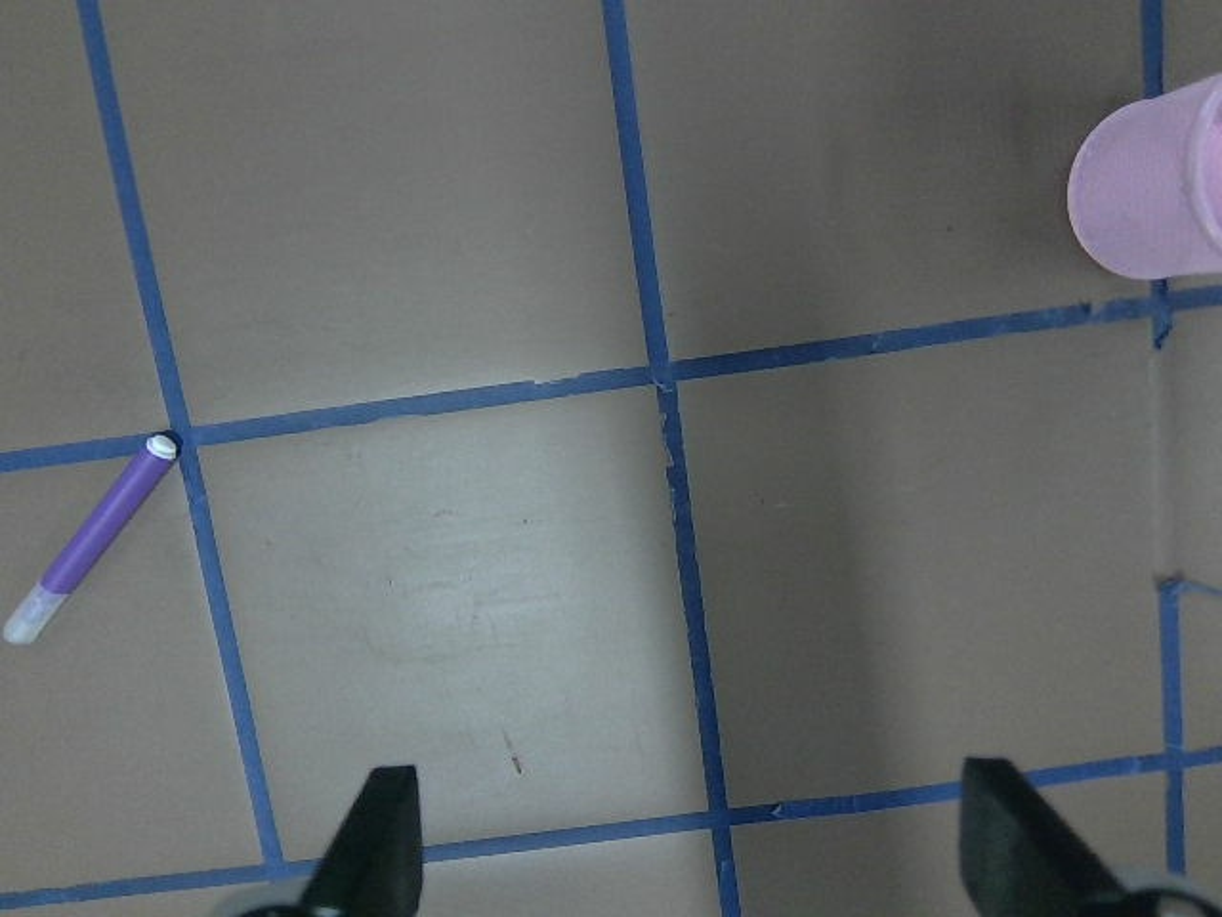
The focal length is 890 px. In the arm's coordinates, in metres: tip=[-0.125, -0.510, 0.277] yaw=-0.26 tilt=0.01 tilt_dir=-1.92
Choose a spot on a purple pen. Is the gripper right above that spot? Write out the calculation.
Purple pen: at (96, 543)
Going straight down, the gripper lands at: (645, 505)
Offset right in the image ≈ -0.272 m
Offset up in the image ≈ -0.010 m
Image right, in the arm's axes = (cos(yaw), sin(yaw)) = (cos(-0.26), sin(-0.26)) = (0.966, -0.257)
Image up, in the arm's axes = (-sin(yaw), cos(yaw)) = (0.257, 0.966)
Move = offset right × image right + offset up × image up = -0.272 × (0.966, -0.257) + (-0.010) × (0.257, 0.966) = (-0.265, 0.060) m
Target = tip + move = (-0.125, -0.510) + (-0.265, 0.060) = (-0.390, -0.450) m
Length of the move = √((-0.265)² + 0.060²) = 0.272 m
Lined up (within 0.02 m)? 0.272 ≥ 0.02, so no
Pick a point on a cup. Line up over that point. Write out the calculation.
Cup: at (1156, 184)
Going straight down, the gripper lands at: (645, 505)
Offset right in the image ≈ 0.201 m
Offset up in the image ≈ 0.137 m
Image right, in the arm's axes = (cos(yaw), sin(yaw)) = (cos(-0.26), sin(-0.26)) = (0.966, -0.257)
Image up, in the arm's axes = (-sin(yaw), cos(yaw)) = (0.257, 0.966)
Move = offset right × image right + offset up × image up = 0.201 × (0.966, -0.257) + 0.137 × (0.257, 0.966) = (0.229, 0.081) m
Target = tip + move = (-0.125, -0.510) + (0.229, 0.081) = (0.104, -0.429) m
Length of the move = √(0.229² + 0.081²) = 0.243 m
Lined up already (within 0.02 m)? 0.243 ≥ 0.02, so no
